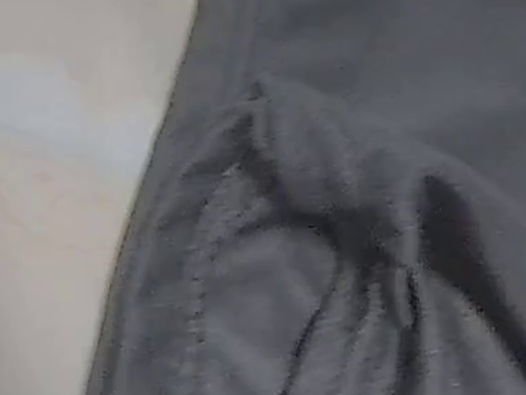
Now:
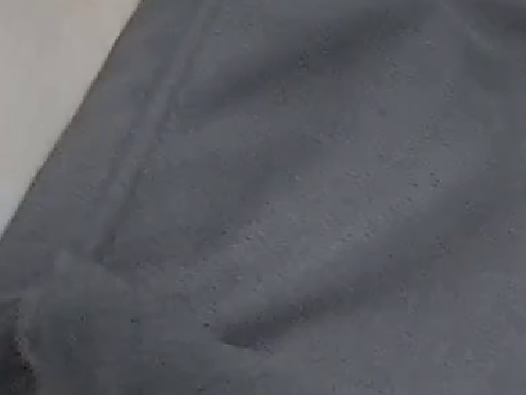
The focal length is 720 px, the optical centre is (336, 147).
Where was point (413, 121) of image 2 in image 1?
[431, 39]
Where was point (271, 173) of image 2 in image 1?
[338, 83]
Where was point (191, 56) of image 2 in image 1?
[260, 2]
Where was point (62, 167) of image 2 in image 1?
[184, 91]
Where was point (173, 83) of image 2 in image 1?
[252, 23]
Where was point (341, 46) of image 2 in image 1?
out of view
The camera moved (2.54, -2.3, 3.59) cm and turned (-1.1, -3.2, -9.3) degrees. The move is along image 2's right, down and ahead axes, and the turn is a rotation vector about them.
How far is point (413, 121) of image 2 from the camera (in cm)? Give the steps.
Match in image 1: (431, 39)
Lens distortion: small
With the camera's turn undone = (431, 39) rotated by (1.1, 3.2, 9.3) degrees = (490, 44)
Parallax in x = 490 - 413 = 77 px
Pixels from centre = 490 - 336 = 154 px
Depth = (focal length * move right - pixels from centre * move ahead) / parallax = (720 * 2.54 - 154 * 3.59) / 77 = (1828.8 - 552.86) / 77 = 1275.94 / 77 = 16.6 cm
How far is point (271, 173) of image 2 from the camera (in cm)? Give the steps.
Match in image 1: (338, 83)
Lens distortion: small
With the camera's turn undone = (338, 83) rotated by (1.1, 3.2, 9.3) degrees = (390, 73)
Parallax in x = 390 - 271 = 119 px
Pixels from centre = 390 - 336 = 54 px
Depth = (focal length * move right - pixels from centre * move ahead) / parallax = (720 * 2.54 - 54 * 3.59) / 119 = (1828.8 - 193.86) / 119 = 1634.94 / 119 = 13.7 cm
